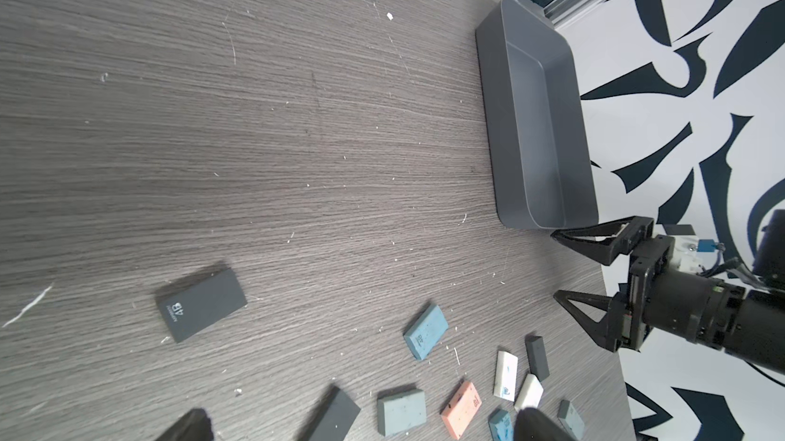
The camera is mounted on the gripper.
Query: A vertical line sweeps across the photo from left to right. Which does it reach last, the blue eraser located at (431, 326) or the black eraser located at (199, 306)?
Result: The blue eraser
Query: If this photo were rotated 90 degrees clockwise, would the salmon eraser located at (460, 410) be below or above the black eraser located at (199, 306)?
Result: Below
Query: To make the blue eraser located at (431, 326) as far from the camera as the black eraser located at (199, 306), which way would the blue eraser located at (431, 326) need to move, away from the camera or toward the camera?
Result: Toward the camera
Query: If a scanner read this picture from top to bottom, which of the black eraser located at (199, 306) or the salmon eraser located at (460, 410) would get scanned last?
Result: The salmon eraser
